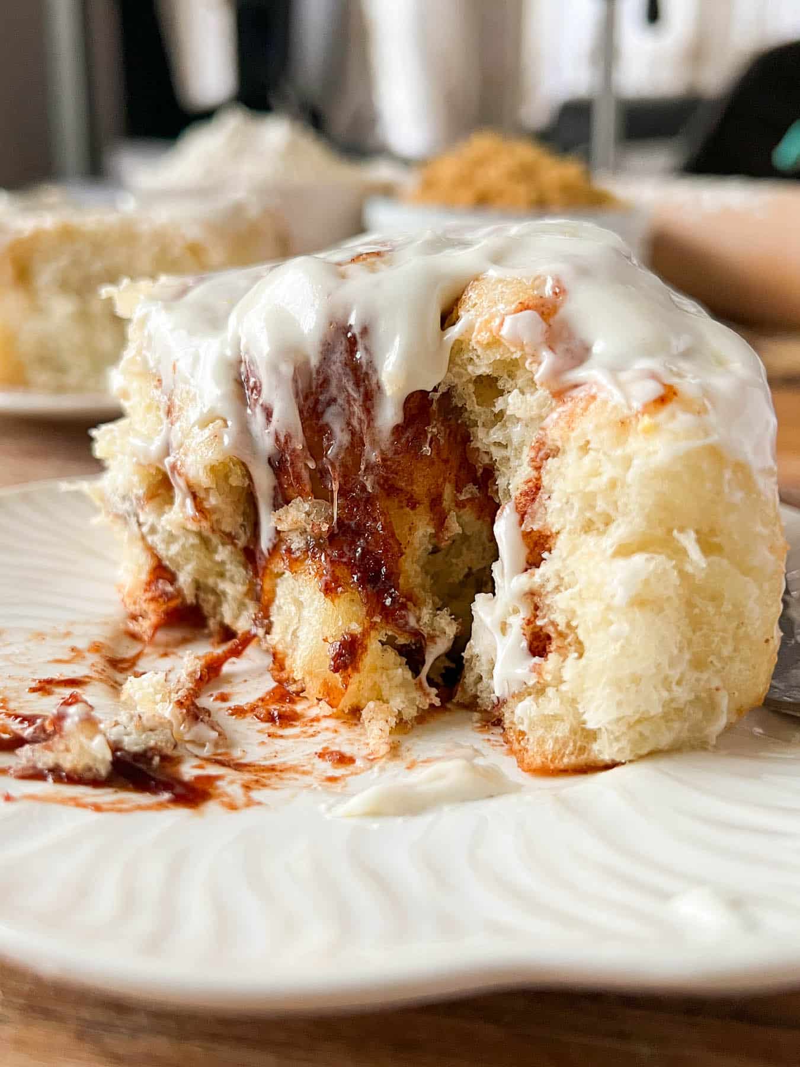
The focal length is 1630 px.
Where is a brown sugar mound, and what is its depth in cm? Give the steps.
Location: (506, 177)
Opposite edges: (419, 171), (618, 201)
Size in the image = sqrt((618 - 419)^2 + (201 - 171)^2) = 201 px
True size ≈ 8.5 cm
Depth = focal length * true size / size in the image = 1630 * 8.5 / 201 = 68.9 cm
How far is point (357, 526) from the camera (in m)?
0.371
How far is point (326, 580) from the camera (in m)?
0.376
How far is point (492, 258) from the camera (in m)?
0.362
